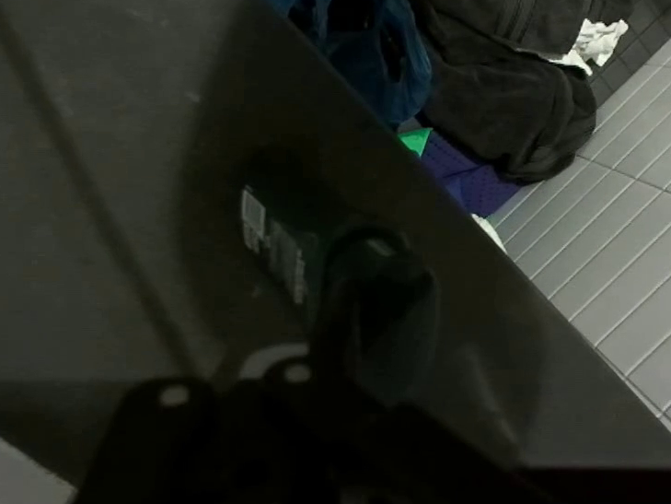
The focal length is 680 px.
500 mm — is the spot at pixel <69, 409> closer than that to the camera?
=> yes
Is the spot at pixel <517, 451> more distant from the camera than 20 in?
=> no
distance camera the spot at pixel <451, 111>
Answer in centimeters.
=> around 116.5 cm
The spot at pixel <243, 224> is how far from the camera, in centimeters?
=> around 29.5 cm
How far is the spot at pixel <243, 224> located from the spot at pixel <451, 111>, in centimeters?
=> around 93.3 cm
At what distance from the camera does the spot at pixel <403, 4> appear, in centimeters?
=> around 82.6 cm
